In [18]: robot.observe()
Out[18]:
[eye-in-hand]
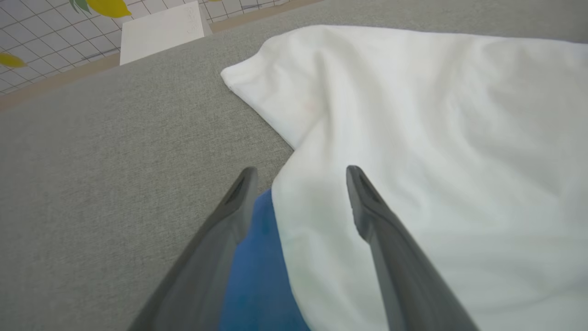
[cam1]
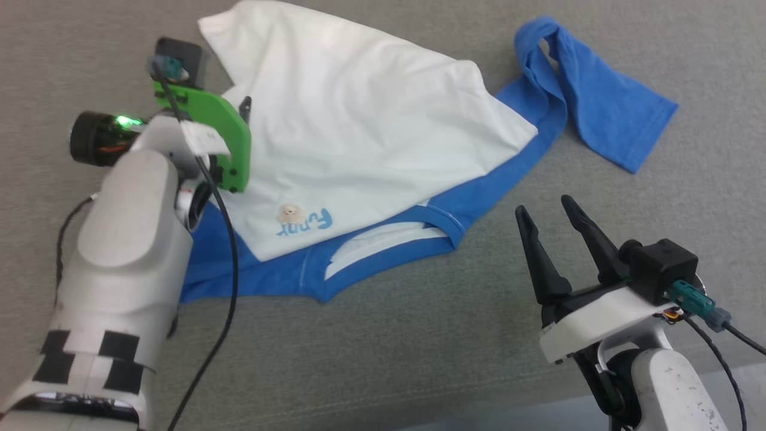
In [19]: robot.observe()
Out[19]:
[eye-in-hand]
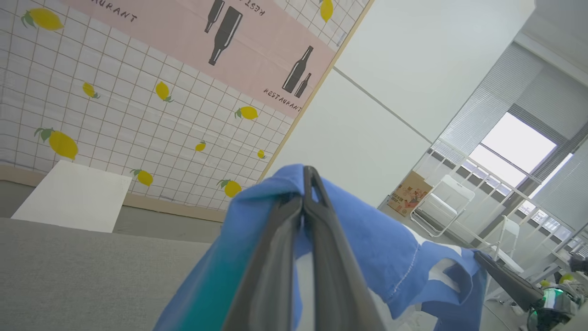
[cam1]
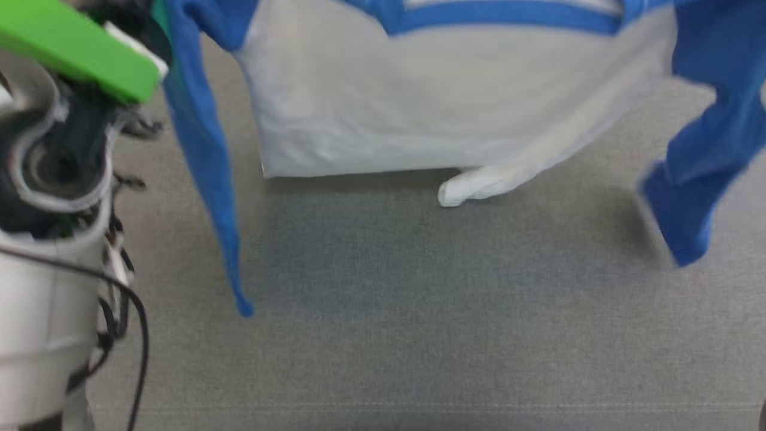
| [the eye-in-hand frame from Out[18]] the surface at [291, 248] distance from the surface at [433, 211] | 8.7 cm |
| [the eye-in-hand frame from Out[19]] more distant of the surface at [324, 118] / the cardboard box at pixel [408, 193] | the cardboard box at pixel [408, 193] |
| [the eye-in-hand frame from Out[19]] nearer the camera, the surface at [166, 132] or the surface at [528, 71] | the surface at [166, 132] |
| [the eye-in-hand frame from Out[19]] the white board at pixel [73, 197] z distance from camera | 63.1 cm |
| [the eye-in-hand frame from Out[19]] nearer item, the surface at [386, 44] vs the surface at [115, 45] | the surface at [115, 45] |
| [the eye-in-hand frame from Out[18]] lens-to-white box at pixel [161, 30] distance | 57.3 cm |
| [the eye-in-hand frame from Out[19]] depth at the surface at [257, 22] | 70.1 cm |
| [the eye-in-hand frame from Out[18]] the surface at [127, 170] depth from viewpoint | 16.0 cm |
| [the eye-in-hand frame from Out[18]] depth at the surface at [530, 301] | 11.1 cm |
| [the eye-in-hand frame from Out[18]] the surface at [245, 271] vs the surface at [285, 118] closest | the surface at [245, 271] |
